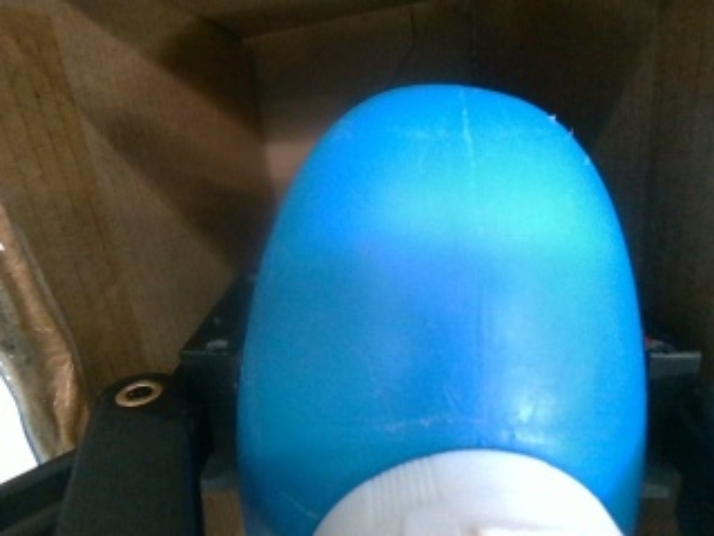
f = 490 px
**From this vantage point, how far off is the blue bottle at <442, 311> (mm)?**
65 millimetres.

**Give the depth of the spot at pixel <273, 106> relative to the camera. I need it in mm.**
Somewhere near 212 millimetres.

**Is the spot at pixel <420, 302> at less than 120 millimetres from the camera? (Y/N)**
Y

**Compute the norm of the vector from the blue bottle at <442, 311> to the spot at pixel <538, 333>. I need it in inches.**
Around 0.5 inches.

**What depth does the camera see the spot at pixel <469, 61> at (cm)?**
Approximately 20.5 centimetres.

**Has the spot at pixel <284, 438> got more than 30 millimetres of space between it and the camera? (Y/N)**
Y

